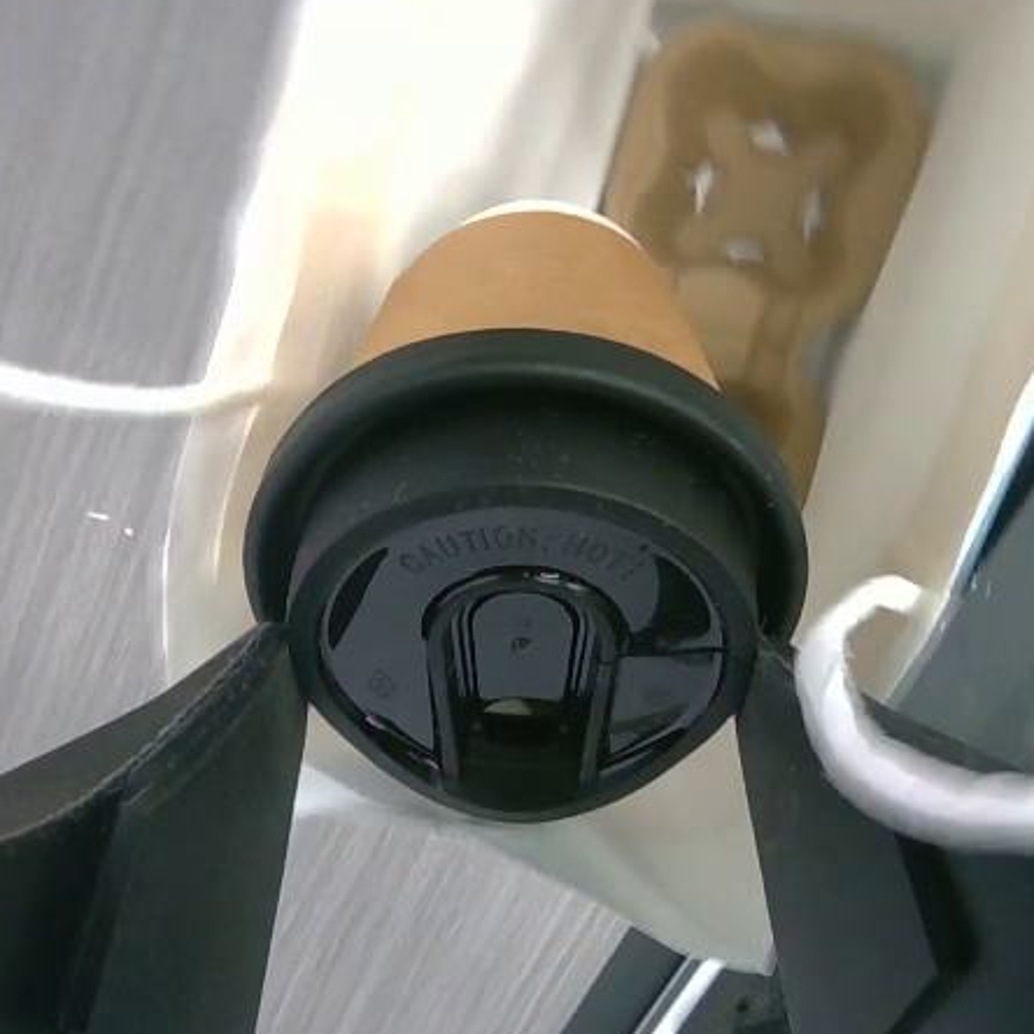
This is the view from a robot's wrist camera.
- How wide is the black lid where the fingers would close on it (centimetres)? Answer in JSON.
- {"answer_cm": 7.9}
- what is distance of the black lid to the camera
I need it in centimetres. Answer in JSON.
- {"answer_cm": 12.5}
